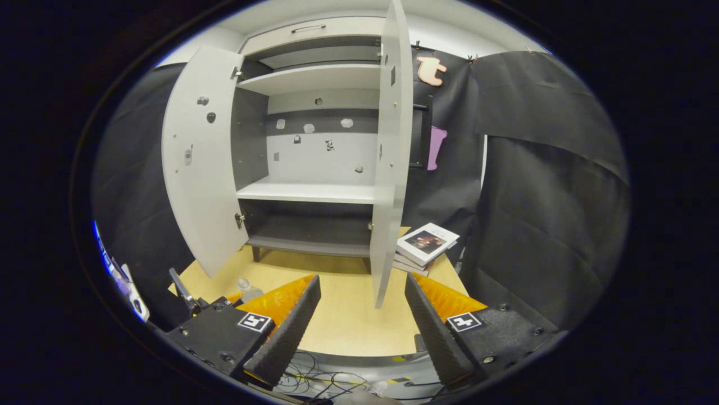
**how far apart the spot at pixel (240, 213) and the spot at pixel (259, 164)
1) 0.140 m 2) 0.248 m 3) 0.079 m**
2)

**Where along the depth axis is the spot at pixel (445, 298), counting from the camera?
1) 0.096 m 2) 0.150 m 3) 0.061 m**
1)

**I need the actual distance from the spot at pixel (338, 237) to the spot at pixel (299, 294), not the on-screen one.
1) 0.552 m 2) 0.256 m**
1)

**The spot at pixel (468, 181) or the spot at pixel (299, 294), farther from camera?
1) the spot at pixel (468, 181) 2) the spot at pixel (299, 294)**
1)

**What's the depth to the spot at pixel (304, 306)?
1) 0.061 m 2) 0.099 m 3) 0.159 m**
2)

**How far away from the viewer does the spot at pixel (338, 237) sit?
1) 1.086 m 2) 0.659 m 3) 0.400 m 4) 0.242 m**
2)

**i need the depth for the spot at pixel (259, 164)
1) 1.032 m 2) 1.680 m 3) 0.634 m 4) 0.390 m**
3)

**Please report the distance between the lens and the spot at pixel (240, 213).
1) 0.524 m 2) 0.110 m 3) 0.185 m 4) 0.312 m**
1)

